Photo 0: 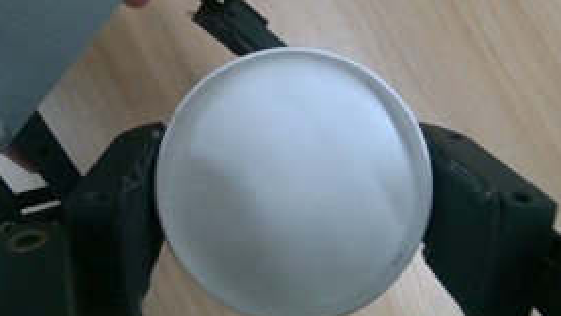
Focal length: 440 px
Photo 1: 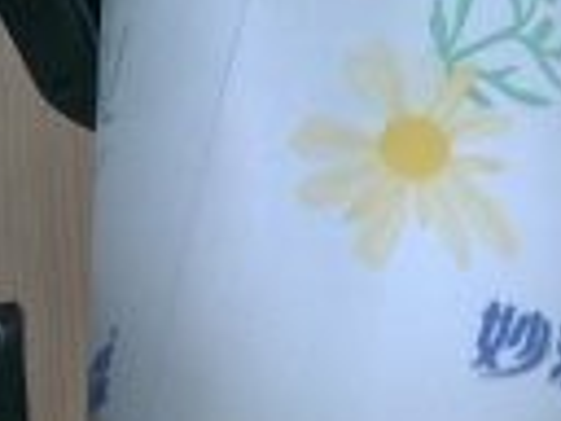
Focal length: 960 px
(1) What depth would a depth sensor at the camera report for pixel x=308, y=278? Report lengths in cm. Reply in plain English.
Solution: It's roughly 9cm from the lens.
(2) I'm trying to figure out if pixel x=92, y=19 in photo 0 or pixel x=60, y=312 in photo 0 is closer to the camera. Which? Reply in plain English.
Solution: Looks like pixel x=60, y=312 in photo 0.
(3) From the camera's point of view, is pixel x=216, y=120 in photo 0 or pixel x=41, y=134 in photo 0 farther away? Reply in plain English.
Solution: Farther: pixel x=41, y=134 in photo 0
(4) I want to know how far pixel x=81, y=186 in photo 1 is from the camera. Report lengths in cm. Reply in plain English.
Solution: Its depth is about 20cm.
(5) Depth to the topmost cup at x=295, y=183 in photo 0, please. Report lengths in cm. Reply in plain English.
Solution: The topmost cup at x=295, y=183 in photo 0 sits about 9cm away.
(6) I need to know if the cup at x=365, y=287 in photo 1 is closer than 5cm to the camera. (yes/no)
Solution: no
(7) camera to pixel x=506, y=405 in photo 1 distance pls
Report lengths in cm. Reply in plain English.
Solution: Looks like 9cm.
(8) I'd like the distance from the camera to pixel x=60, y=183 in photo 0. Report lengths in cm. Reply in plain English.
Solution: Looks like 13cm.
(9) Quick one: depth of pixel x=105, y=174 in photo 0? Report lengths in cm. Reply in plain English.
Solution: That's 8cm.
